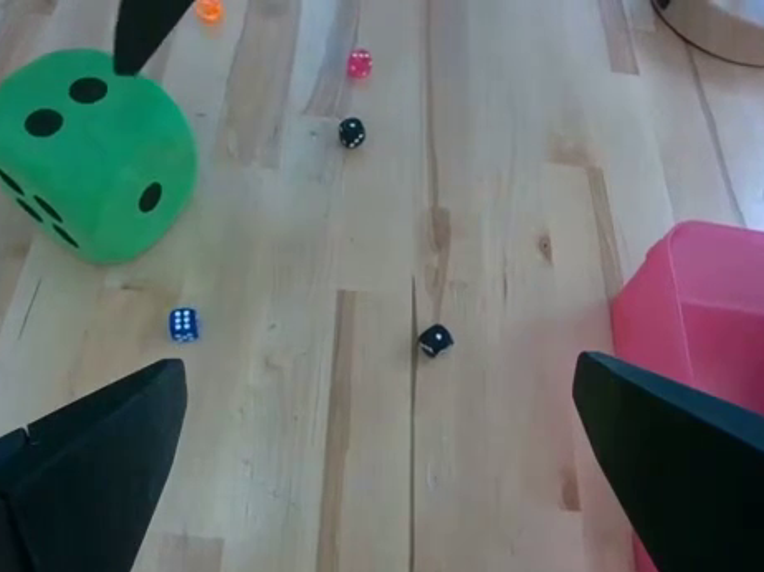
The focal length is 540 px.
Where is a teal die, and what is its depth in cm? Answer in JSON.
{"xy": [83, 131], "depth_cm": 24.9}
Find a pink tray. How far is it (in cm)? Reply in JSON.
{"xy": [744, 305], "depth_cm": 32.3}
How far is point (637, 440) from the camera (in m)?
0.089
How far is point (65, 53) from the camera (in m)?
0.264
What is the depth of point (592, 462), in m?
0.282
